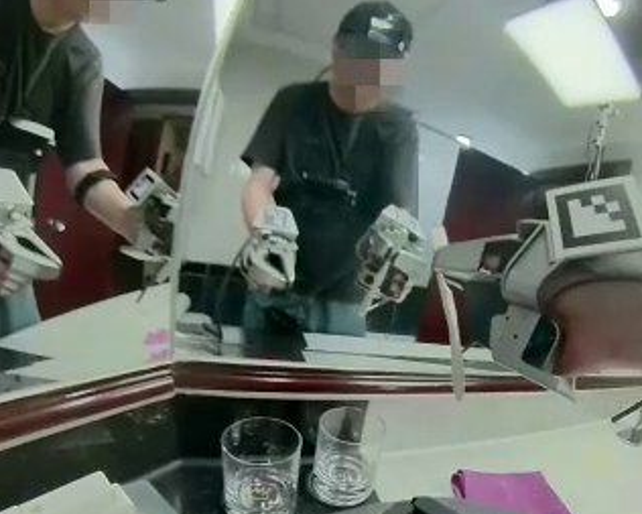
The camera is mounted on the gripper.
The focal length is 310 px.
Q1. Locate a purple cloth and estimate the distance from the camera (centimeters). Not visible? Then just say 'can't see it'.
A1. (510,494), 25.7cm

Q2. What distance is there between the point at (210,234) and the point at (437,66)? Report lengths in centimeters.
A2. 149.2

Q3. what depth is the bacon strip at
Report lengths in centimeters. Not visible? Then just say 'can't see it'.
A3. can't see it

